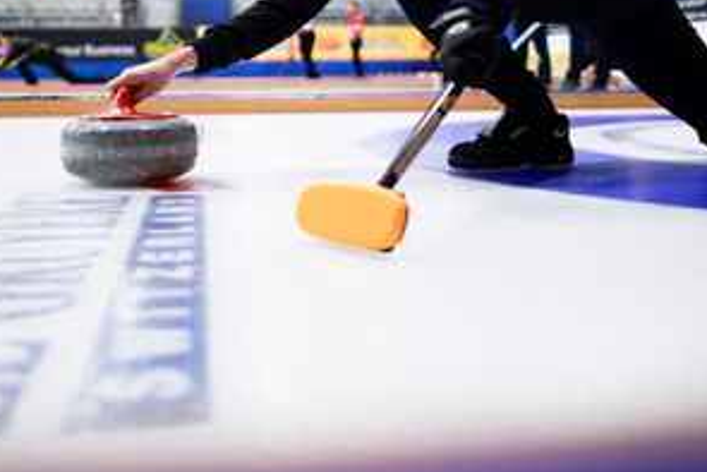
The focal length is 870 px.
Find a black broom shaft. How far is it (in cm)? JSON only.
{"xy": [458, 89], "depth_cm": 158.4}
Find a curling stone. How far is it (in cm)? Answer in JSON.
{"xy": [128, 144], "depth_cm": 193.5}
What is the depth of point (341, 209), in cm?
141.5
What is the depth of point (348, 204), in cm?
140.5
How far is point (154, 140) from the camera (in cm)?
197.8
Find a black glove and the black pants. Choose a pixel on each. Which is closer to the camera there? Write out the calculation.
Black glove: at (466, 46), depth: about 144.2 cm
Black pants: at (643, 63), depth: about 222.0 cm
Compare the depths: 144.2 < 222.0
Closer to the camera: black glove
